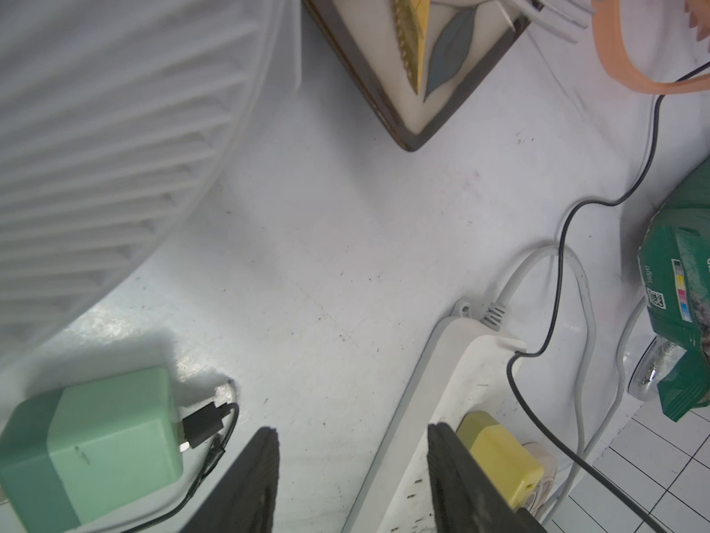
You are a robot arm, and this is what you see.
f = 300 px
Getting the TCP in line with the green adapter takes 8.3 cm to the left and 0.7 cm down.
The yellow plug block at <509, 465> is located 15.6 cm from the end effector's fingertips.
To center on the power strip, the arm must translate right.
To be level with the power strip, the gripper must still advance 8.2 cm.
